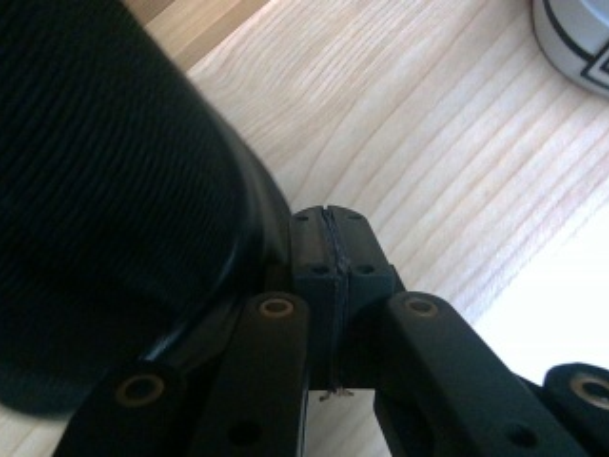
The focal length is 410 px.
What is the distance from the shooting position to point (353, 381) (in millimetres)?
86

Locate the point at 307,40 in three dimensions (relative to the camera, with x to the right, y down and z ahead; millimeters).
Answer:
(1, -71, 155)

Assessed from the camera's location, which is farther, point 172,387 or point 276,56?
point 276,56

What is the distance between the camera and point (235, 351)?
62 mm

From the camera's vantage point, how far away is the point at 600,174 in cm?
13.0

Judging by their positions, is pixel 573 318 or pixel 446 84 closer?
pixel 573 318

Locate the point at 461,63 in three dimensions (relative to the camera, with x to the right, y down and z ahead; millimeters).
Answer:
(54, -57, 146)

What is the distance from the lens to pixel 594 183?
129 millimetres

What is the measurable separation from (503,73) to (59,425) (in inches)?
7.24

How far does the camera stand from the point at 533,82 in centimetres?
14.1

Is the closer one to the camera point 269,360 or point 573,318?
point 269,360

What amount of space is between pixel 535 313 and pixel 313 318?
75 mm

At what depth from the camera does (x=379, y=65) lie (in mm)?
149

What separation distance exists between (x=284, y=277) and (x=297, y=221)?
0.016 metres

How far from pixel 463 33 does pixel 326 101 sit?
55 millimetres

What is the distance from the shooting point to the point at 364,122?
14.3 cm

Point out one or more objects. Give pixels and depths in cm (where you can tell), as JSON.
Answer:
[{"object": "dark ribbed shoe", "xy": [44, 191]}, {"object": "desk", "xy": [453, 143], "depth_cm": 13.8}]

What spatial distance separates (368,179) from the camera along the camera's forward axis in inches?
5.39
